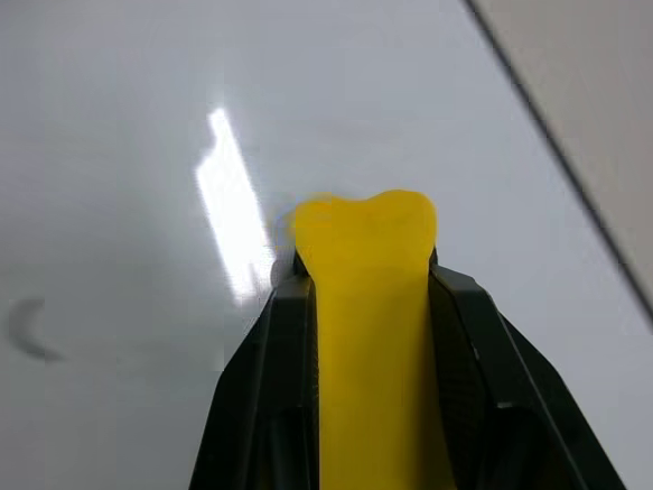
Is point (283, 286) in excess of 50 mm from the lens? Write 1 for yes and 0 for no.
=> 1
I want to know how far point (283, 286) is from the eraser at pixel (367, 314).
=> approximately 18 mm
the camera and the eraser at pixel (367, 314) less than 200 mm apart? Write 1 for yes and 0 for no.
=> 1
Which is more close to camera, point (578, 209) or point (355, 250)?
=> point (355, 250)
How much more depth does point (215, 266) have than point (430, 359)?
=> approximately 24 mm
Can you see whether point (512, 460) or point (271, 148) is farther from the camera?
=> point (271, 148)
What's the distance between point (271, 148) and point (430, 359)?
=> approximately 70 mm
